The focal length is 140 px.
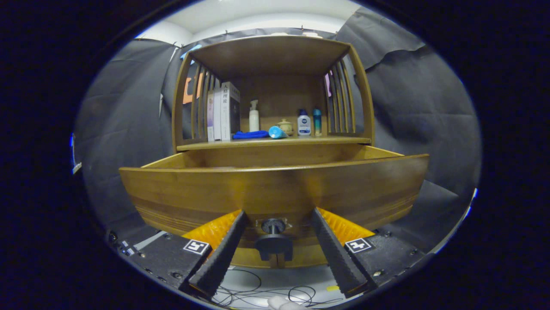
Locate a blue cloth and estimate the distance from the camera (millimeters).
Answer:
(250, 134), 523 millimeters

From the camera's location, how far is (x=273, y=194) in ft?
0.44

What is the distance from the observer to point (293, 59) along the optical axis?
1.390 feet

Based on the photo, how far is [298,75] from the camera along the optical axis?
0.59 meters

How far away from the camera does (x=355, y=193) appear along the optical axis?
0.462 ft

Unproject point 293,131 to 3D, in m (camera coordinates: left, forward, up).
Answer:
(-0.071, 0.660, 0.163)

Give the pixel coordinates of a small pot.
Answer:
(285,126)

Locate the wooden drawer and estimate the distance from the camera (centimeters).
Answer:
[275,189], 13.4 centimeters

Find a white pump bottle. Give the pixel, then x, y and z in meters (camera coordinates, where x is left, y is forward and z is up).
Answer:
(254,117), at (0.110, 0.602, 0.224)

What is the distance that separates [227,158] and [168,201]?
0.872 ft

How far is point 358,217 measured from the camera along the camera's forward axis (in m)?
0.15

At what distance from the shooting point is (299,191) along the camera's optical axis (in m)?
0.14

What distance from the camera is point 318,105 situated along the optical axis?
24.99 inches

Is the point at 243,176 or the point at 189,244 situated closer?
the point at 189,244

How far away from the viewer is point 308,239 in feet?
0.50

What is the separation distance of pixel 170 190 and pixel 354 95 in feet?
3.97

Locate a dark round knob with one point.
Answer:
[273,241]

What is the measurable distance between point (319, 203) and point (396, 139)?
2.891 feet

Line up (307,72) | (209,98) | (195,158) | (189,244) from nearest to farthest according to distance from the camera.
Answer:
1. (189,244)
2. (195,158)
3. (209,98)
4. (307,72)

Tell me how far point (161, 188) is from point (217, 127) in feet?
1.38

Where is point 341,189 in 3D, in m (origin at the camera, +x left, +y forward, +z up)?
(-0.068, 0.138, -0.036)

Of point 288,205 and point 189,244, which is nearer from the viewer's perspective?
point 189,244

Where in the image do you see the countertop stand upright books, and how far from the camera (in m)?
(223, 112), 0.481 m
